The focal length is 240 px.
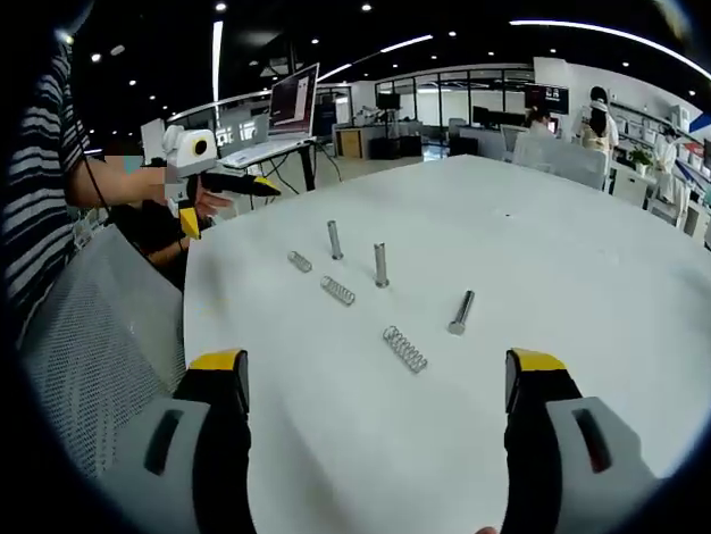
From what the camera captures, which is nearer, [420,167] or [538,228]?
[538,228]

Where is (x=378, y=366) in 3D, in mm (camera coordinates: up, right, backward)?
(-96, 22, -218)

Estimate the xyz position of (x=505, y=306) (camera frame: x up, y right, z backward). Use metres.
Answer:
(-0.052, 0.188, -0.258)

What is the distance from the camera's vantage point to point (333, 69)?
14.579 feet

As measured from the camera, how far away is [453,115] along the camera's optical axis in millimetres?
4523

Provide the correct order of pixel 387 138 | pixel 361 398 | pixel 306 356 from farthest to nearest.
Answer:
pixel 387 138
pixel 306 356
pixel 361 398

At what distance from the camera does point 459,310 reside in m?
0.261

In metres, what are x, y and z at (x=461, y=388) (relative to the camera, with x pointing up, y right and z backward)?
(-0.111, 0.094, -0.182)

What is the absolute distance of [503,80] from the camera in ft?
10.635

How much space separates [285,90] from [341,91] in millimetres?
5540

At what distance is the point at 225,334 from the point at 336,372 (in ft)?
0.506

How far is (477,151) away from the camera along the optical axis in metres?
3.502

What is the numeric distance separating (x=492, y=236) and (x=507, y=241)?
32 mm

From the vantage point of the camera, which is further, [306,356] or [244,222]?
[244,222]

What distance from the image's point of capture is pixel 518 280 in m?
0.297

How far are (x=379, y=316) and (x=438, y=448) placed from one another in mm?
165

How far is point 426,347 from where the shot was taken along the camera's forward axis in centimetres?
23.0

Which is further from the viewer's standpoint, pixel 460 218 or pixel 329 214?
pixel 329 214

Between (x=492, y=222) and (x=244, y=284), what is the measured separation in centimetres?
51.6

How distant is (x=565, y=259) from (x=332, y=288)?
0.420 m

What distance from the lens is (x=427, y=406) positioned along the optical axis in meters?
0.174

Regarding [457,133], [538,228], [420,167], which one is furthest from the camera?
[457,133]

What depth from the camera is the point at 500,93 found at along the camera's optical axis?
3.527m
